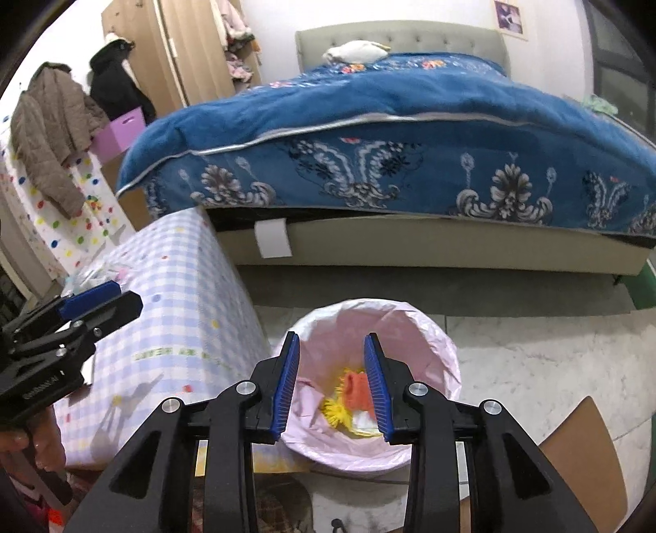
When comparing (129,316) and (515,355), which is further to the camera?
(515,355)

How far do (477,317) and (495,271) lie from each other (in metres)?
0.204

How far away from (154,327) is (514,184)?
60.4 cm

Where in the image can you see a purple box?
[119,131]

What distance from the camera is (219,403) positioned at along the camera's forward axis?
2.61 inches

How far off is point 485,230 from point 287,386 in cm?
55.4

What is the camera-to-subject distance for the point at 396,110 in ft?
1.046

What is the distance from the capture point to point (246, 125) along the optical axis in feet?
1.236

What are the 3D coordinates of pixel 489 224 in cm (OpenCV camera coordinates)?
(34.4, -11.7, 46.4)

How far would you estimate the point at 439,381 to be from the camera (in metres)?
0.325

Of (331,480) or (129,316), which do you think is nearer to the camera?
(129,316)

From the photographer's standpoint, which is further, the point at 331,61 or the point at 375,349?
the point at 331,61

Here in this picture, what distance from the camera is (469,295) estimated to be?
26.84 inches

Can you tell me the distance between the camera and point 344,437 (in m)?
0.411

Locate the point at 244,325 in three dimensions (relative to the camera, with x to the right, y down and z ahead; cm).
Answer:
(-16.8, 9.0, 46.6)

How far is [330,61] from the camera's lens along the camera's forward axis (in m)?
1.418

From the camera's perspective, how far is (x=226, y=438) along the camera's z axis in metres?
0.052

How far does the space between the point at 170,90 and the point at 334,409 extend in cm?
178.0
